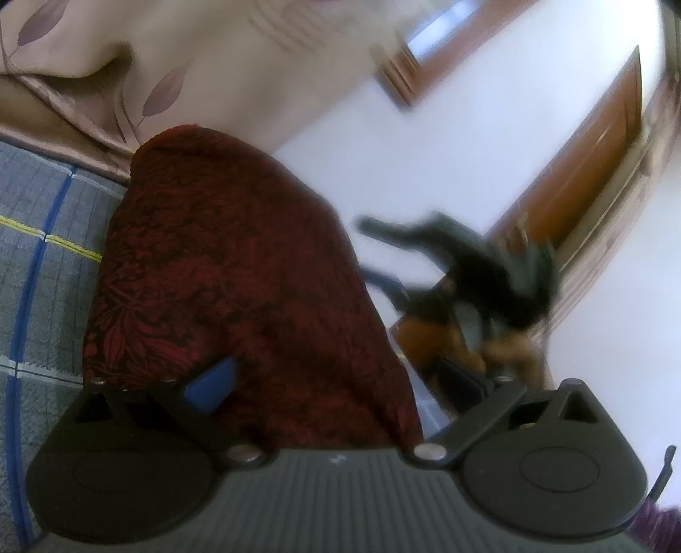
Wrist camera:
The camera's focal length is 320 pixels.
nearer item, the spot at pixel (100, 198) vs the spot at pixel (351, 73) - the spot at pixel (100, 198)
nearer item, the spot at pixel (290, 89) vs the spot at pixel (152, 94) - the spot at pixel (152, 94)
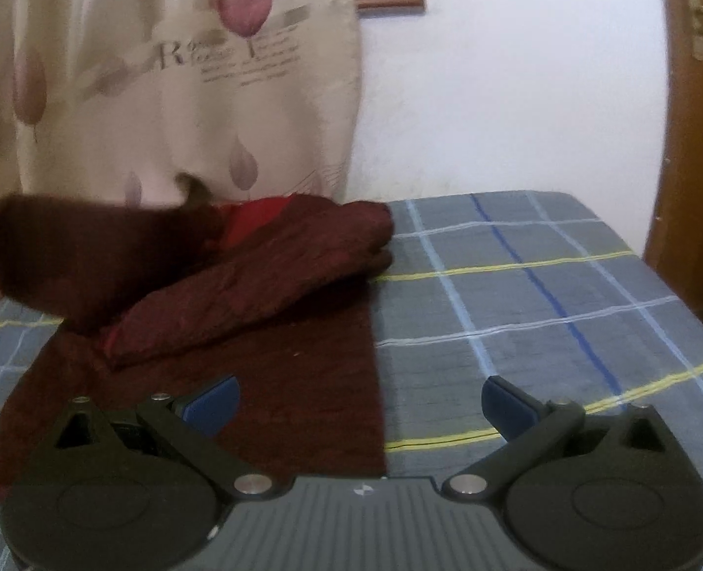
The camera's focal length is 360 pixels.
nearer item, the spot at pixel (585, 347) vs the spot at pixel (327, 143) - the spot at pixel (585, 347)
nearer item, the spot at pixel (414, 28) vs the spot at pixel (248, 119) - the spot at pixel (414, 28)
